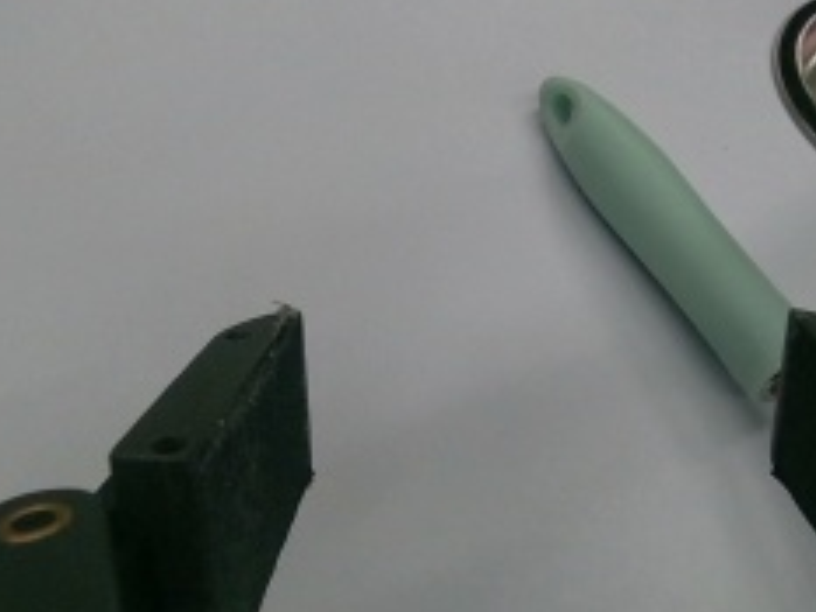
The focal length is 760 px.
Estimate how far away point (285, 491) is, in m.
0.092
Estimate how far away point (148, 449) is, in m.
0.069
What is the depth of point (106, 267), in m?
0.205
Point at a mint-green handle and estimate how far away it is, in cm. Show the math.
Pixel: (667, 243)
Edge pixels: (635, 262), (706, 204)
Span in the image = √((706 − 635)² + (262 − 204)²) = 92 px
True span ≈ 2.4 cm
Depth = focal length × true span / span in the image = 760 × 2.4 / 92 = 19.8 cm
